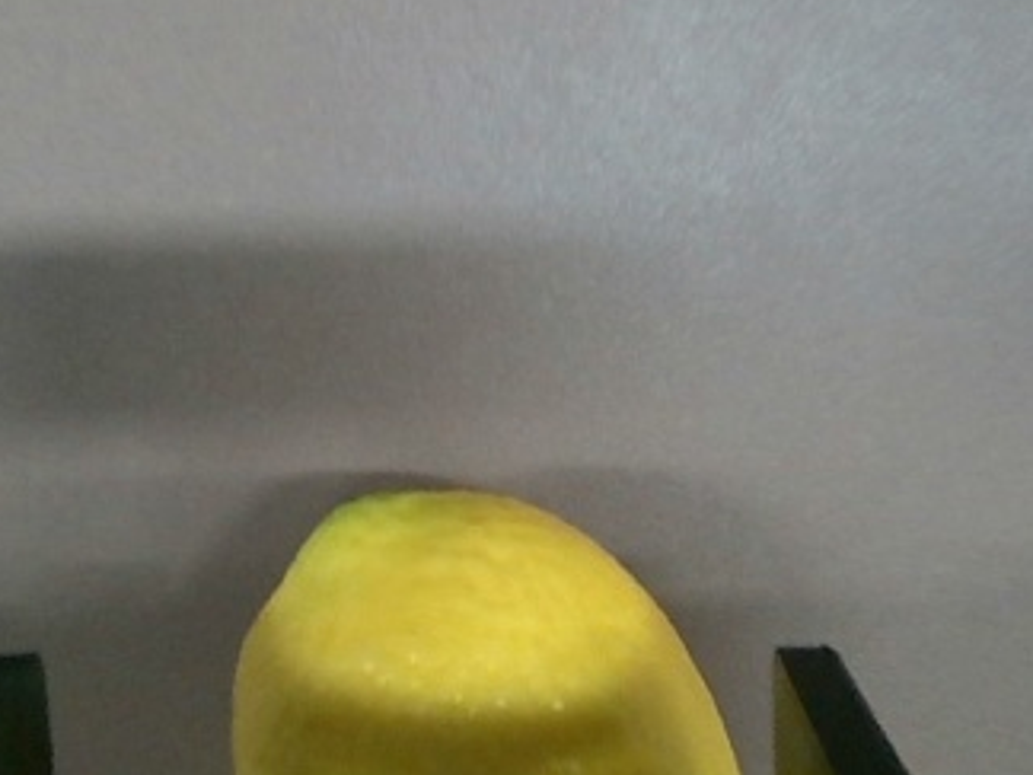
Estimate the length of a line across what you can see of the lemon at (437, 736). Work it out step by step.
Actual span ~ 6.8 cm
Opposite edges: (234, 736), (725, 736)
Apparent span = 725 - 234 = 491 px
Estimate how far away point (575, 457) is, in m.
0.197
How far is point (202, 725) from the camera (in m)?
0.201
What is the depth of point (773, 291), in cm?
19.8
